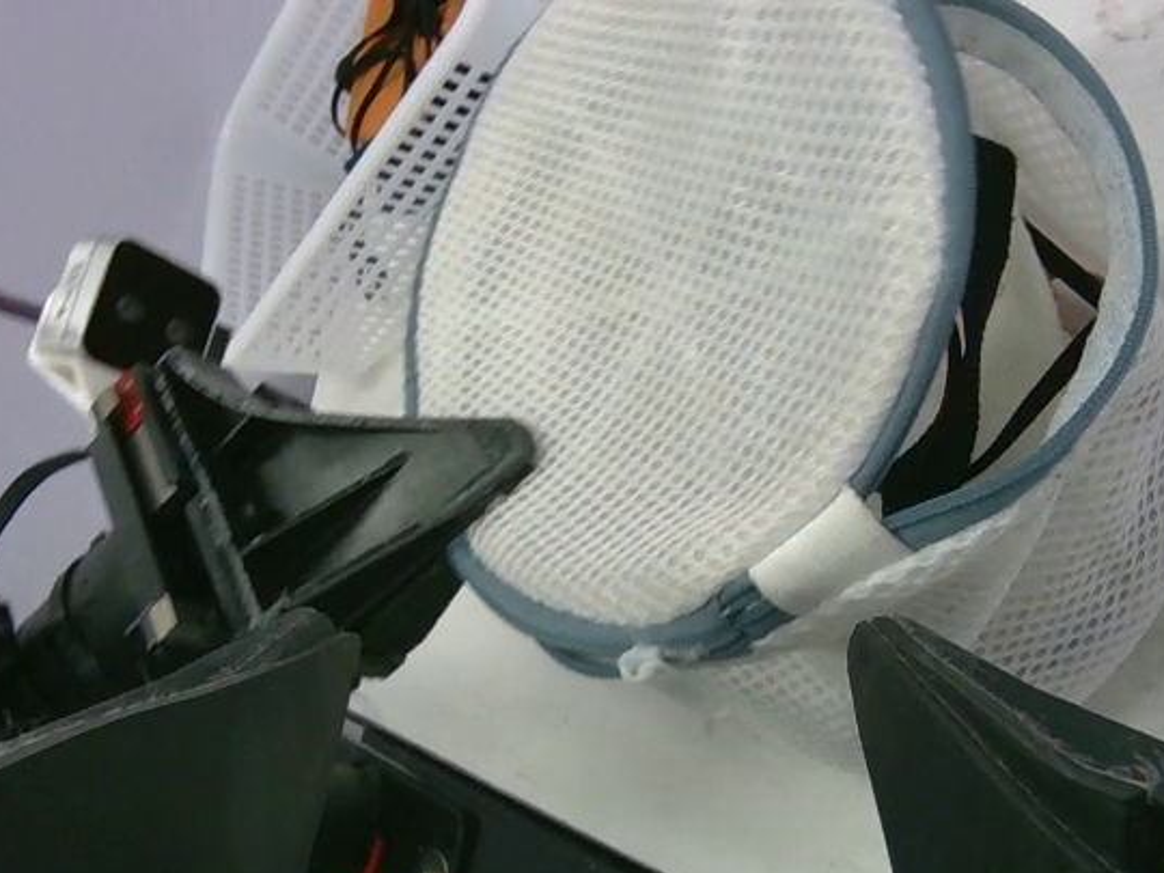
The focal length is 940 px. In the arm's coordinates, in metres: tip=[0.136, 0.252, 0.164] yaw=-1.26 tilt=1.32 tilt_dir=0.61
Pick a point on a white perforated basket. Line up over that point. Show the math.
White perforated basket: pixel (315, 231)
Going straight down, the gripper lands at: (1064, 707)
Gap right in the image ≈ -0.308 m
Gap up in the image ≈ 0.264 m
Image right, in the arm's axes = (cos(yaw), sin(yaw)) = (cos(-1.26), sin(-1.26)) = (0.306, -0.952)
Image up, in the arm's axes = (-sin(yaw), cos(yaw)) = (0.952, 0.306)
Move = gap right * image right + gap up * image up = -0.308 * (0.306, -0.952) + 0.264 * (0.952, 0.306) = (0.157, 0.374) m
Target = tip + move = (0.136, 0.252) + (0.157, 0.374) = (0.293, 0.626) m
Distance to move = sqrt(0.157^2 + 0.374^2) = 0.406 m
Lined up before the move (within 0.02 m)? 0.406 >= 0.02, so no
